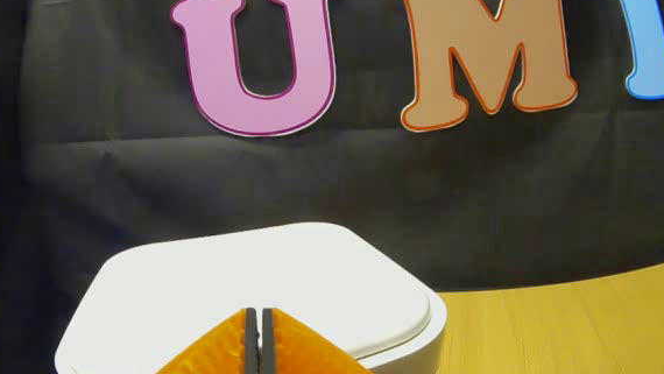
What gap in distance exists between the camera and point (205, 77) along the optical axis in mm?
580

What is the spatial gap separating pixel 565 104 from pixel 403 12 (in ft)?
1.052

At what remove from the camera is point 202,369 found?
0.338 ft

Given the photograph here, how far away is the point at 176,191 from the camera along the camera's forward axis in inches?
25.32

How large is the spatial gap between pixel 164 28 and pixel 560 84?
70.2cm

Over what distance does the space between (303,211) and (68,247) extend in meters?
0.549

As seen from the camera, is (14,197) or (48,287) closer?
(14,197)

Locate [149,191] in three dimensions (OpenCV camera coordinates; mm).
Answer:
(-346, 18, 645)

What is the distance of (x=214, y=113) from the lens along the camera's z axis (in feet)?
1.962

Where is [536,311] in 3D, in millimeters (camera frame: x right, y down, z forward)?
(332, 233, 493)

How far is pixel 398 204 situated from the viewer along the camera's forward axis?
619 mm

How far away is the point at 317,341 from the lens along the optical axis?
13.1 cm

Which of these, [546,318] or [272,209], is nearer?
[546,318]

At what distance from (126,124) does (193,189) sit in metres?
0.196

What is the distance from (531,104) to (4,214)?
3.269 feet

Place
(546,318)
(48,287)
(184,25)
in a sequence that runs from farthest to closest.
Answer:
(48,287) → (184,25) → (546,318)

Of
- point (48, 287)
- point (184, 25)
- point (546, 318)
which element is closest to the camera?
point (546, 318)

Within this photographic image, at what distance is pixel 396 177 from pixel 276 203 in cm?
21.2

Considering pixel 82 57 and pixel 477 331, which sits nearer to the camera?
pixel 477 331

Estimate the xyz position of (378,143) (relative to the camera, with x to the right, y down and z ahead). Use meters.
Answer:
(0.075, -0.076, 0.586)

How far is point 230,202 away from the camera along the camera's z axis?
2.116 feet

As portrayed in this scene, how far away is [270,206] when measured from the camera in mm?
642

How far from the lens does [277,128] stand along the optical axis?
596 millimetres
